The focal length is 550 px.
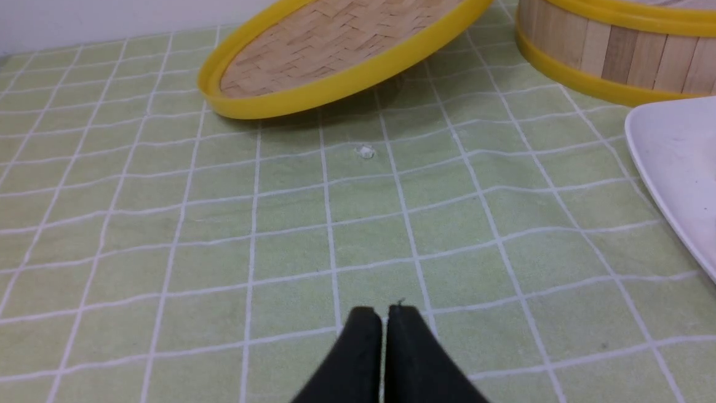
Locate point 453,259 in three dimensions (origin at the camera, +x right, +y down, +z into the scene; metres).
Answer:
(0.052, 0.032, 0.304)

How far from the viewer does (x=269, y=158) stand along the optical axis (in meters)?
0.380

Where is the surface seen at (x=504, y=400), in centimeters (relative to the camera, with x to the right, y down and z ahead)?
(6.5, 8.8, 24.2)

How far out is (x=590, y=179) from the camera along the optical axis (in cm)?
34.9

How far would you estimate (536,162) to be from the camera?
0.365 m

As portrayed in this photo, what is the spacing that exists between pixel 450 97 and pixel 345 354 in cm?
36.0

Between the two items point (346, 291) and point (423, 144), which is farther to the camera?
point (423, 144)

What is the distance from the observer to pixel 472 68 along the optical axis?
459 mm

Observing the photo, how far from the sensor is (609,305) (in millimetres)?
278

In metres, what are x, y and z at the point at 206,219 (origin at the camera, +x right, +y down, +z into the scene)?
(-0.091, 0.011, 0.337)

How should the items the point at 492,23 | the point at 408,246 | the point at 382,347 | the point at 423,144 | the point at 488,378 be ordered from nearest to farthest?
the point at 382,347 < the point at 488,378 < the point at 408,246 < the point at 423,144 < the point at 492,23

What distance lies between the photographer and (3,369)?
27.7cm

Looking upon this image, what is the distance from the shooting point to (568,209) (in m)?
0.330

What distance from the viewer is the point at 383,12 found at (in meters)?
0.447

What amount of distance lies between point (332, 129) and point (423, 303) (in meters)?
0.169

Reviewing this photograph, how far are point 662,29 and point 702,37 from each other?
2.6 cm

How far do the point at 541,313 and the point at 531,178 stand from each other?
0.107 meters

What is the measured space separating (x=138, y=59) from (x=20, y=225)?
0.734 feet

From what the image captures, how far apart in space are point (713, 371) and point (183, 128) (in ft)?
1.196

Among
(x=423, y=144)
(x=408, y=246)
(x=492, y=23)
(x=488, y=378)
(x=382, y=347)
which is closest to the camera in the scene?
(x=382, y=347)

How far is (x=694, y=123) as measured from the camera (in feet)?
1.206

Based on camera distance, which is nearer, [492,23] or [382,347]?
[382,347]

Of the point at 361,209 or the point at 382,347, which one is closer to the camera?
the point at 382,347
